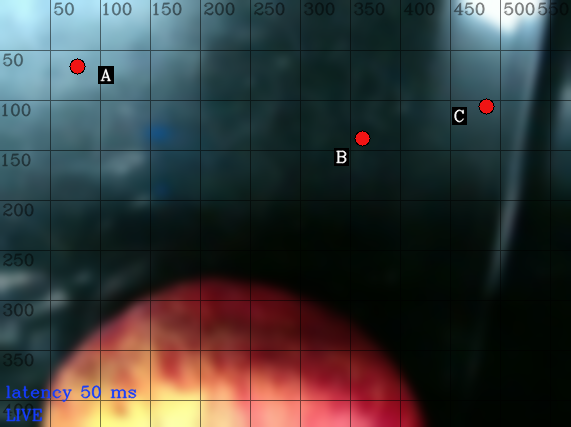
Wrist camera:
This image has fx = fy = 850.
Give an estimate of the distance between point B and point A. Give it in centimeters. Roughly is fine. I get 6 cm.
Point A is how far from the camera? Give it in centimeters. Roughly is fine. It's 17 cm away.
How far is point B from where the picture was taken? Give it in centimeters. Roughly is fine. It's 18 cm away.
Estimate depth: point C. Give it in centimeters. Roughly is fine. The depth is 18 cm.
